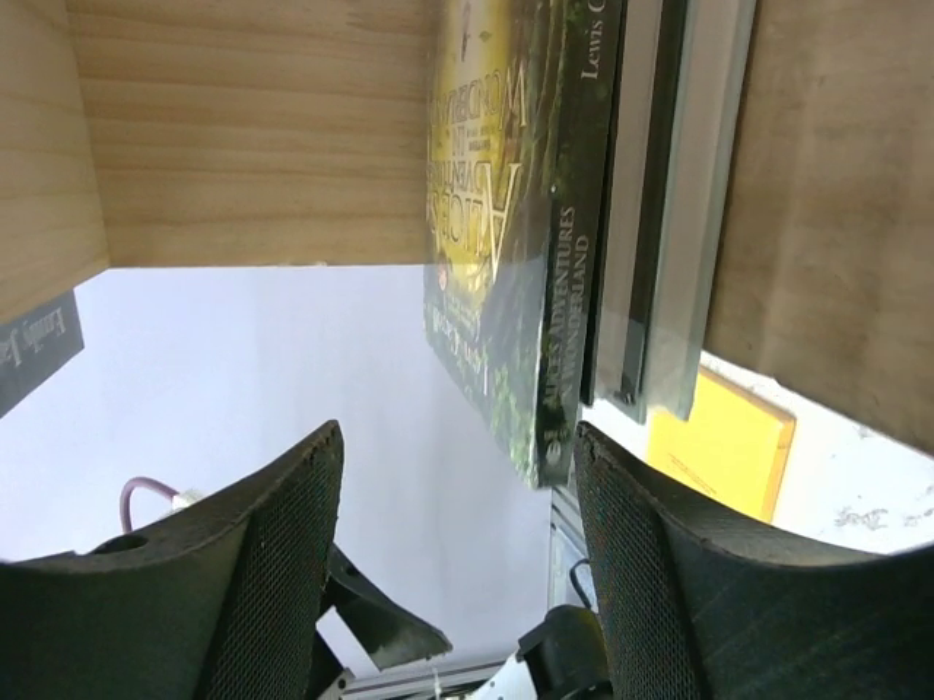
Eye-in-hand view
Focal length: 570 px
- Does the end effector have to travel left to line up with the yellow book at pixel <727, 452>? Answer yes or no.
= no
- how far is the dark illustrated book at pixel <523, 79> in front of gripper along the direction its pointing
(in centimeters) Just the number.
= 7.1
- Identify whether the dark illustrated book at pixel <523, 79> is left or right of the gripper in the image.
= right
